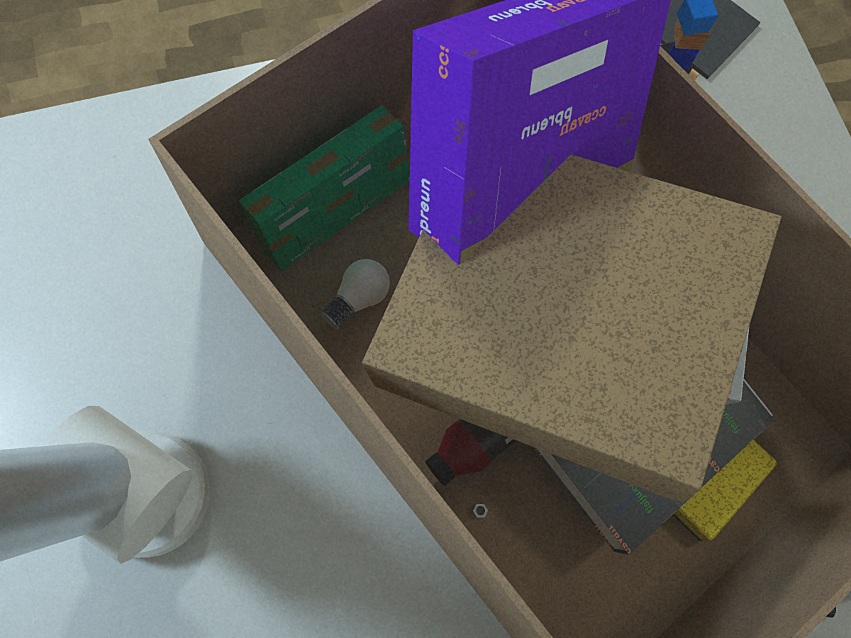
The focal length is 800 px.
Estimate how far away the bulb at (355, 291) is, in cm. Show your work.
Real size: about 7.9 cm
Edge pixels: (326, 321), (382, 266)
Size in pixels = sqrt((382 - 326)^2 + (321 - 266)^2) = 78 px
Depth = focal length * real size / size in pixels = 800 * 7.9 / 78 = 81.0 cm
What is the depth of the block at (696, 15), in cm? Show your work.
Real size: about 3.9 cm
Edge pixels: (678, 19), (717, 12)
Size in pixels = sqrt((717 - 678)^2 + (19 - 12)^2) = 40 px
Depth = focal length * real size / size in pixels = 800 * 3.9 / 40 = 78.0 cm
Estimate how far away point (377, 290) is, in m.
0.800
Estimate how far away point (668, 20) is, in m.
0.961
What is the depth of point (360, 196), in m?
0.832
